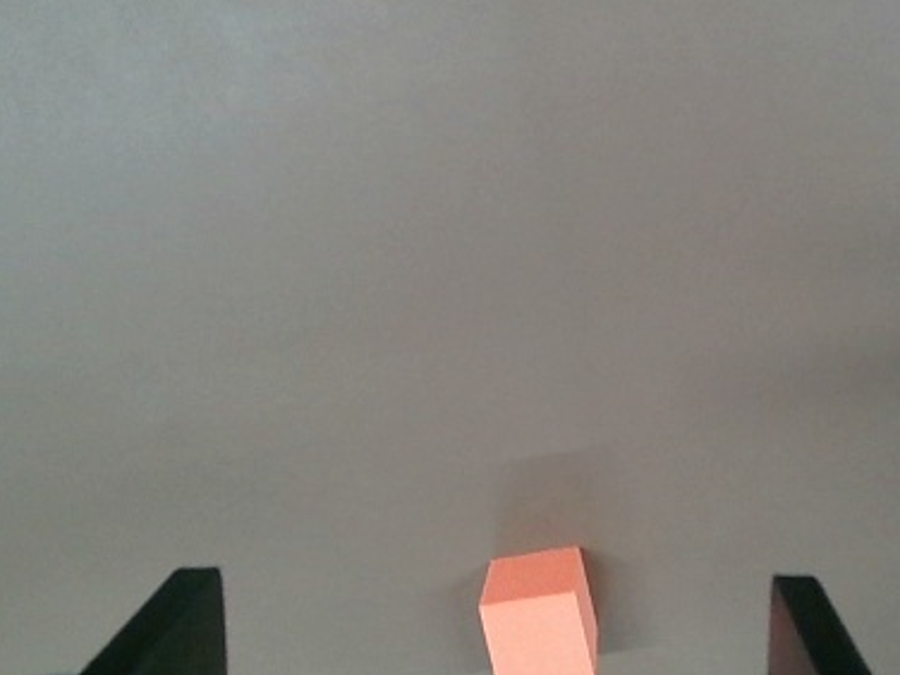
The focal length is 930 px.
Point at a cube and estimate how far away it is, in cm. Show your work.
Pixel: (537, 599)
Opposite edges: (485, 631), (593, 613)
Size in the image = sqrt((593 - 485)**2 + (631 - 613)**2) = 109 px
Physical size ~ 6.8 cm
Distance = focal length * physical size / size in the image = 930 * 6.8 / 109 = 58.0 cm
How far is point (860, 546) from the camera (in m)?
0.604
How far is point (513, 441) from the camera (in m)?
0.599
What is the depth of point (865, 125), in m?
0.552
